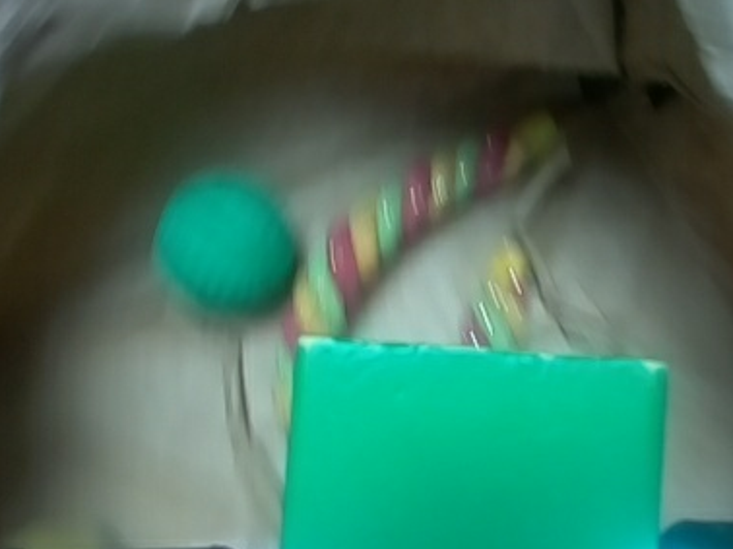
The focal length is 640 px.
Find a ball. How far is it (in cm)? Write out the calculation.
Location: (225, 247)
Opposite edges: (156, 244), (295, 244)
Apparent span = 295 - 156 = 139 px
Physical span ≈ 4.4 cm
Distance = focal length * physical span / apparent span = 640 * 4.4 / 139 = 20.3 cm
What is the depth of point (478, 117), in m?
0.223
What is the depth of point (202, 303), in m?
0.205
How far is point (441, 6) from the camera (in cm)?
15.7
